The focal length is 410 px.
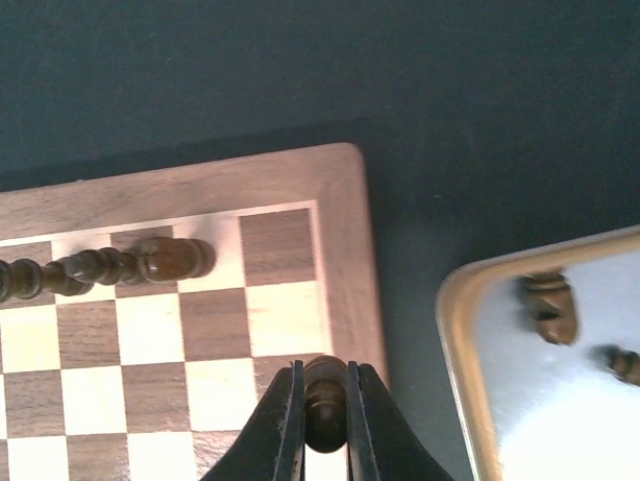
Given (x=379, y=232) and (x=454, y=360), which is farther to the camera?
(x=379, y=232)

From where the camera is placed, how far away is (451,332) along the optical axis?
14.2cm

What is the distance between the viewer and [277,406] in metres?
0.070

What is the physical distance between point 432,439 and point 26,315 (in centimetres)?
19.5

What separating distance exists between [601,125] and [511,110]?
0.038 meters

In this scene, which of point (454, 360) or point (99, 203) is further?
point (99, 203)

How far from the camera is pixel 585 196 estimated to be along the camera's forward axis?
0.177m

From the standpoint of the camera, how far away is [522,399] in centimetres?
17.5

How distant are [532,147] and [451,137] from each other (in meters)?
0.035

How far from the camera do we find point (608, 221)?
0.176 meters

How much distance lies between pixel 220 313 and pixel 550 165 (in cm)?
15.7

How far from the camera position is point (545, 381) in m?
0.174

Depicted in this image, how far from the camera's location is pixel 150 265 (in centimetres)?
13.8

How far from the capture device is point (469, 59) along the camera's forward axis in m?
0.186

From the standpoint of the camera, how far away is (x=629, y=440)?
0.555 ft

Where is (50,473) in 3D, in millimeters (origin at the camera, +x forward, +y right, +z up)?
(180, -123, -106)

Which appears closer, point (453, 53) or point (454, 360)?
point (454, 360)

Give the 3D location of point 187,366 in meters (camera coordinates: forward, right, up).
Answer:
(0.173, -0.057, -0.054)

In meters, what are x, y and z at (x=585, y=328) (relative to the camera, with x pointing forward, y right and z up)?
(0.173, 0.112, -0.037)

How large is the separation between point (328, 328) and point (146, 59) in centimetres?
16.4
